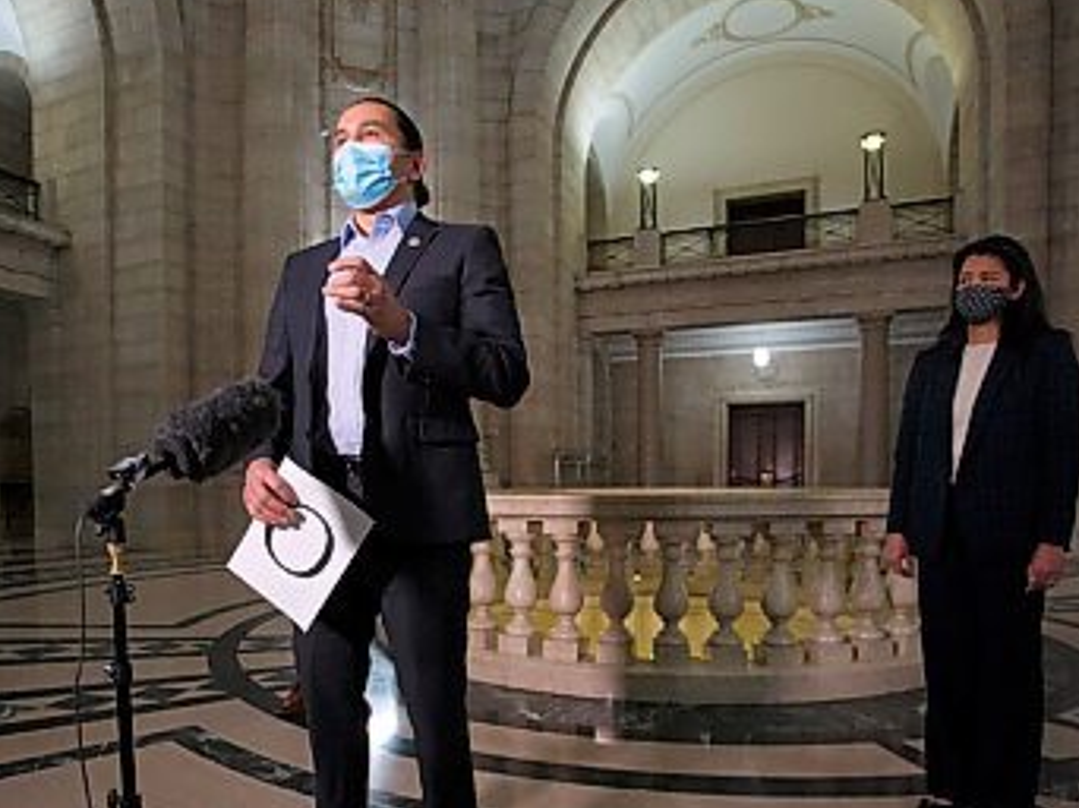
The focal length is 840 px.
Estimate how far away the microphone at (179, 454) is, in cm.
144.4
